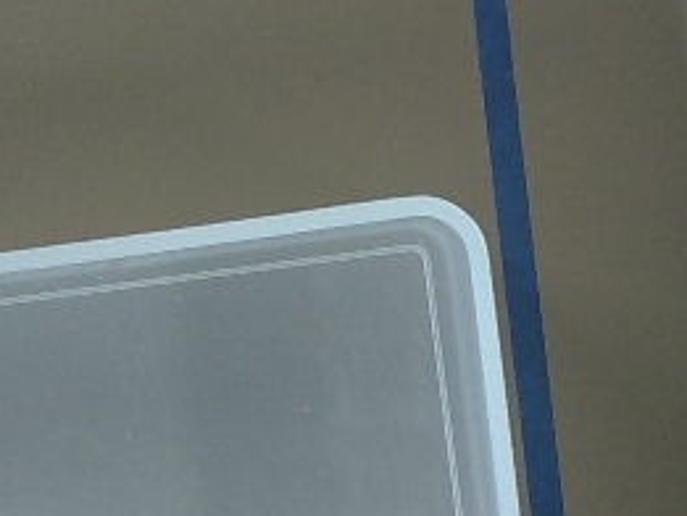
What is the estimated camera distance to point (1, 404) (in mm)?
373

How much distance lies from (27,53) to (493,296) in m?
0.15

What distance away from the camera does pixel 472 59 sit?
0.35 metres

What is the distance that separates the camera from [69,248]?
1.206 feet

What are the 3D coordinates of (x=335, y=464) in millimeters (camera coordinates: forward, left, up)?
(368, 2, -60)

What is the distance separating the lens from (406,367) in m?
0.36

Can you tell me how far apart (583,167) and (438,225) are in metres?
0.05

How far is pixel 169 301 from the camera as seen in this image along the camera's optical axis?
14.44 inches

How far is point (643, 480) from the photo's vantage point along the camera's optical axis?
0.36 meters

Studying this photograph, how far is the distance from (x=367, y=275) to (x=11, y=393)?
109mm

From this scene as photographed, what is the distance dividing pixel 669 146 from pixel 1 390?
0.21 meters

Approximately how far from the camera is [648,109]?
13.88 inches

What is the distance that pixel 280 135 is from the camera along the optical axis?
0.36 meters

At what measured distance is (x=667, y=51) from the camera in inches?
13.80

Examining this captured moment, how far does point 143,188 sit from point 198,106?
2.9cm

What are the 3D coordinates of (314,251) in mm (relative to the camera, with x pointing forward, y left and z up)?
(363, 8, 2)

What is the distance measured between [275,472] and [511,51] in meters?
0.14

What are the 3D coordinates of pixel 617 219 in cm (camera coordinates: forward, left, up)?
(35.6, -8.0, 1.1)
